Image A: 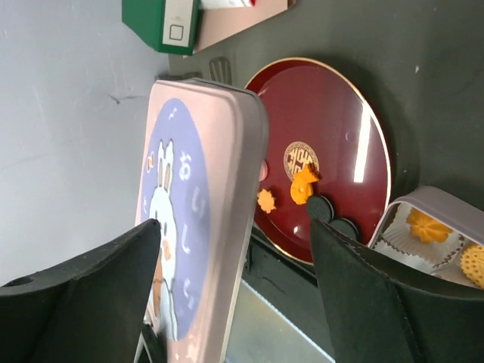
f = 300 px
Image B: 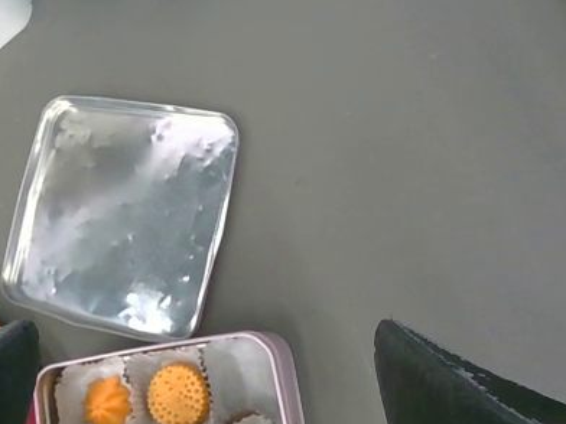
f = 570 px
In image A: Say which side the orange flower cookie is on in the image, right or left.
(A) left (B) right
(B) right
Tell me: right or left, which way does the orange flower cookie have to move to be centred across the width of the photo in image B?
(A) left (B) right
(B) right
